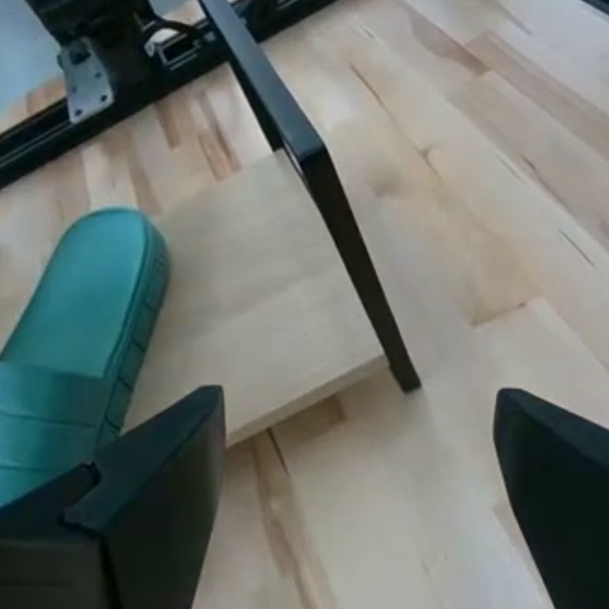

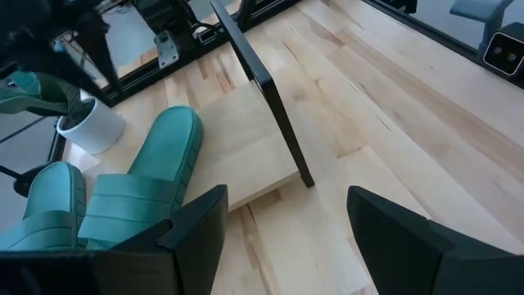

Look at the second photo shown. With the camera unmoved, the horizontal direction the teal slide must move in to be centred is right.
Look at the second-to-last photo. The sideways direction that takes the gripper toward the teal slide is left.
